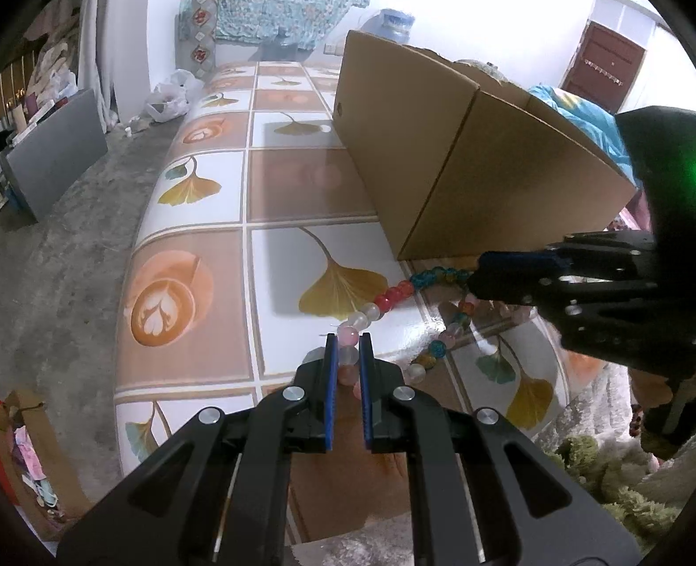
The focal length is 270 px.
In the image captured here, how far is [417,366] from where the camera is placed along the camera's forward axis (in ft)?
0.420

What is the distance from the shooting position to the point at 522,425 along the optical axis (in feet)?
0.399

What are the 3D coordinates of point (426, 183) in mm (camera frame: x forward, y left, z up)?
(126, -39, 50)

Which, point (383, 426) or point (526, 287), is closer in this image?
point (383, 426)

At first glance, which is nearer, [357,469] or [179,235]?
[357,469]

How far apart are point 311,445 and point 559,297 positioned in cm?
12.2

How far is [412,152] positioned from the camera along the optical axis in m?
0.133

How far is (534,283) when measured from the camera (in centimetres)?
11.5

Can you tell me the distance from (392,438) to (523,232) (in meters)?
0.177

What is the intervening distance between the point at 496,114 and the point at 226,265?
0.155m

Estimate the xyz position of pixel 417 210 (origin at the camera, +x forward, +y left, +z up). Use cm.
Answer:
(13.8, -3.7, 3.9)

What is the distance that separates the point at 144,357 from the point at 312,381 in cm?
8.8

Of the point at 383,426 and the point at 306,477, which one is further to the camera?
the point at 306,477

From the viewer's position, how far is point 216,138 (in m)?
0.213

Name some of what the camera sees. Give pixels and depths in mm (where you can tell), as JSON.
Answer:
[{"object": "green fuzzy sleeve", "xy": [611, 485]}, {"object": "cardboard box", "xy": [475, 171], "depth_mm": 113}, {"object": "bead necklace", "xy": [392, 296]}, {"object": "tiled tabletop", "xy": [206, 202], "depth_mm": 165}]

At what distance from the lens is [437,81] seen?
0.318 feet

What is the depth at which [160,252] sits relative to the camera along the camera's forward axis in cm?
13.6

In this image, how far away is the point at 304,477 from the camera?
93 mm
